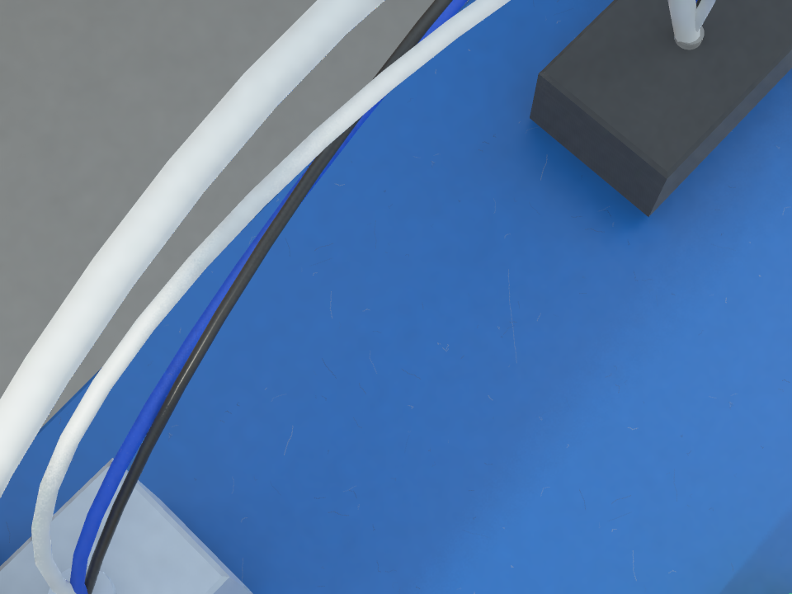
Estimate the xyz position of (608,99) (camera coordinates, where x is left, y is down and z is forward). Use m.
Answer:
(-0.099, -0.092, 0.592)

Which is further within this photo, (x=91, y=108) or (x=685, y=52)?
(x=91, y=108)

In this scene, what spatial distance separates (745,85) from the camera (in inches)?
23.35

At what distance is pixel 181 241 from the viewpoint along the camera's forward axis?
1507 mm

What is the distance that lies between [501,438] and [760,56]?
218mm

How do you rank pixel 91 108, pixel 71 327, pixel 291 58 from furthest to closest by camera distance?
1. pixel 91 108
2. pixel 291 58
3. pixel 71 327

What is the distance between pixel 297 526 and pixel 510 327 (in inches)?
5.45

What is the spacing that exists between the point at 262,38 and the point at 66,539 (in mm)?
1193

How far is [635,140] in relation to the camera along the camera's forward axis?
1.918ft

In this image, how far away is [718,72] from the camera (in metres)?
0.59

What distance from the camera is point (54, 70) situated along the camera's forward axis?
158.1 centimetres

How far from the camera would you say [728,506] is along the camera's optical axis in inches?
22.89

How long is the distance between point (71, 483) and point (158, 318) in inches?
10.27

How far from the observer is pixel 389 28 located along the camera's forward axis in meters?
1.59

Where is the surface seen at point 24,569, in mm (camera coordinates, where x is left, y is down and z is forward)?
(139, 102, 472)

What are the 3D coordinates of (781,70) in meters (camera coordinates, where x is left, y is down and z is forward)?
(-0.191, -0.112, 0.626)

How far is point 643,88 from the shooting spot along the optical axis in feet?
1.95

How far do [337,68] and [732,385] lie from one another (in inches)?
41.64

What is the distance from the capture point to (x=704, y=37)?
60.1 centimetres

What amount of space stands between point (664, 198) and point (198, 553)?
0.29m

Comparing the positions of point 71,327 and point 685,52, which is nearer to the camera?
point 71,327

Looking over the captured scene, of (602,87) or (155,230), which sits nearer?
(155,230)

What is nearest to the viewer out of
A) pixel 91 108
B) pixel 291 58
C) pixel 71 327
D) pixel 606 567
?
pixel 71 327
